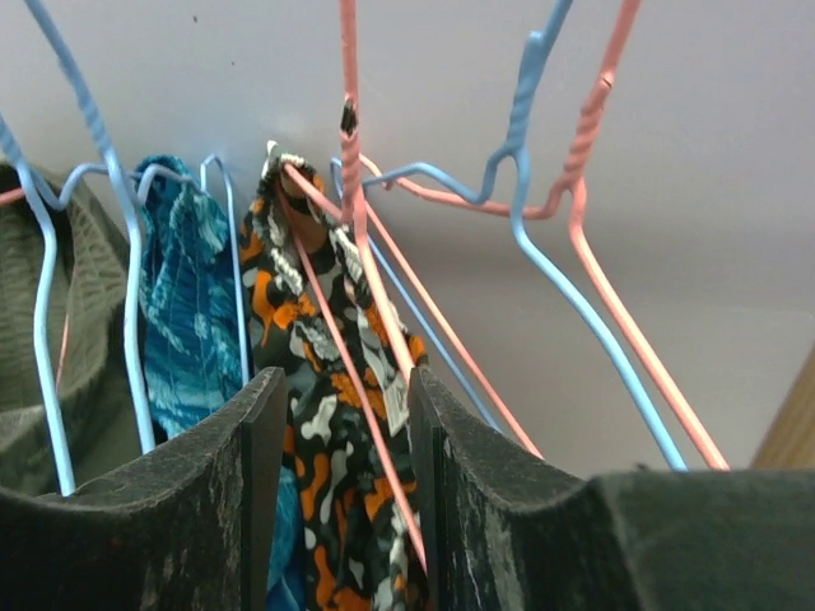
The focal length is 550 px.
1. Left or right: where is the blue garment @ column 189, row 274 relative to the jaws?
Left.
2. Determine if the end effector, advanced 6cm along its pointing direction, would still be short of the blue garment @ column 189, row 274. (Y/N)
Y.
